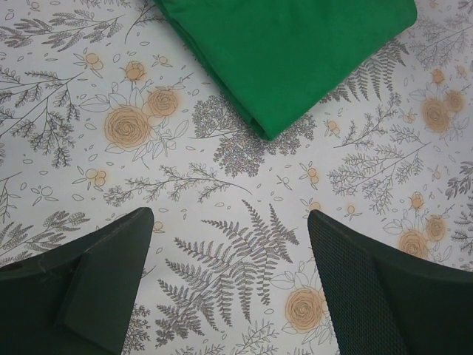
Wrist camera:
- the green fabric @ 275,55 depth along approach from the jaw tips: 19.1 cm.
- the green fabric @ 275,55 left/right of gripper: Right.
